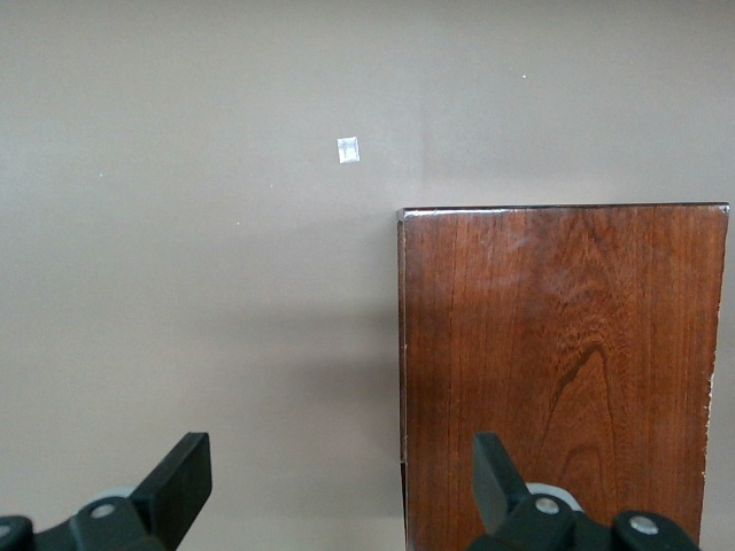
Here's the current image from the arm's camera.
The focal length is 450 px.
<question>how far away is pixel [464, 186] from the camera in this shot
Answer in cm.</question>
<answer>55.5</answer>
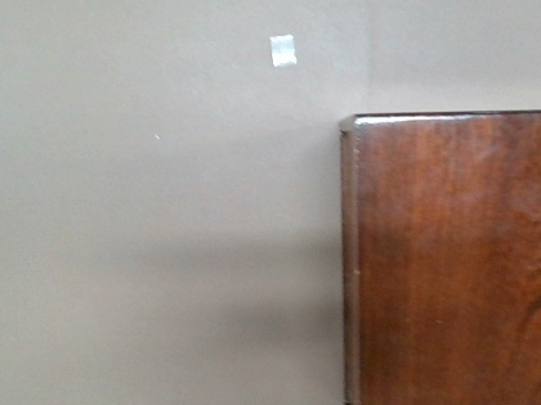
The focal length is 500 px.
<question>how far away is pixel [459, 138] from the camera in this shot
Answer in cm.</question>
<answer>34.2</answer>
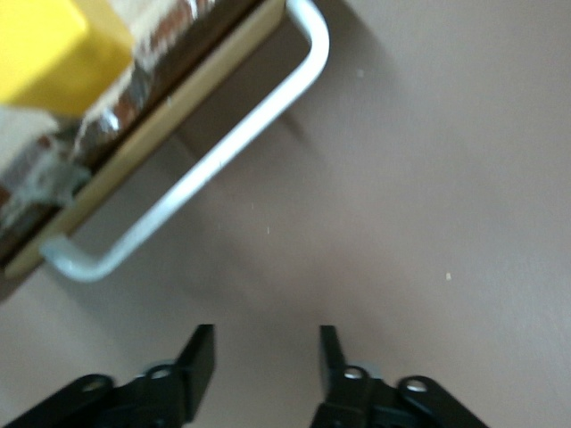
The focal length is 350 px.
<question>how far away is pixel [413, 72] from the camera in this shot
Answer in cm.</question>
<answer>27.7</answer>
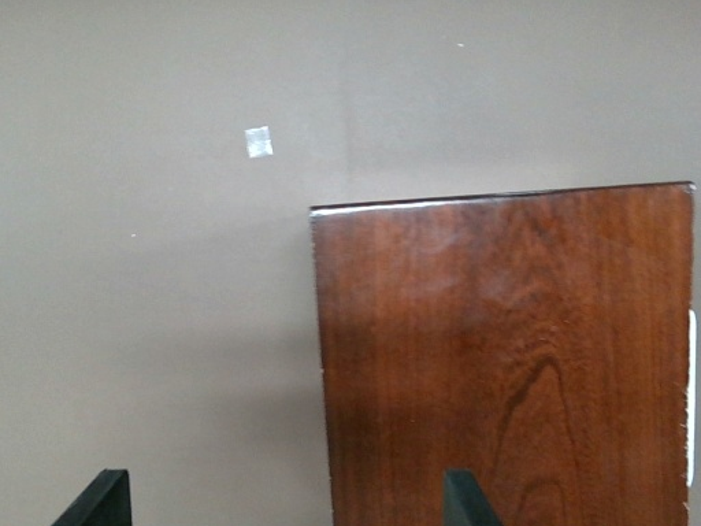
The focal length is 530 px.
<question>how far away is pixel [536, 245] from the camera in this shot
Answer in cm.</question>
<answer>36.5</answer>
